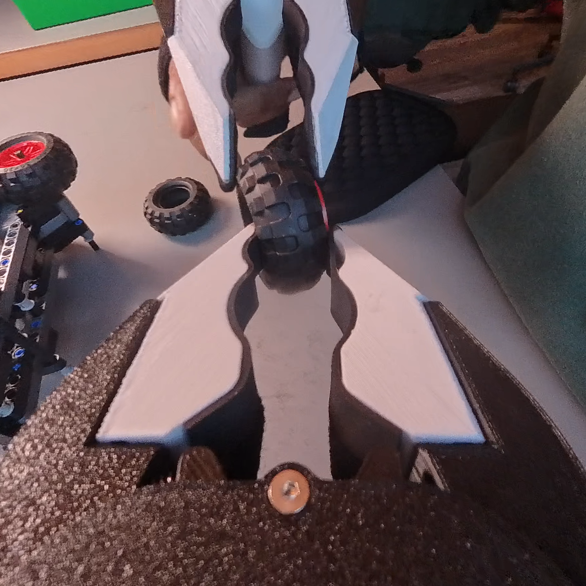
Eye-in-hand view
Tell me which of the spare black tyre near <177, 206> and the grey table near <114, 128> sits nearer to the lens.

The spare black tyre.

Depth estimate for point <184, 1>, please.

0.137 m.

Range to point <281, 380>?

0.224 m.

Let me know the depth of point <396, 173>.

0.288 m.

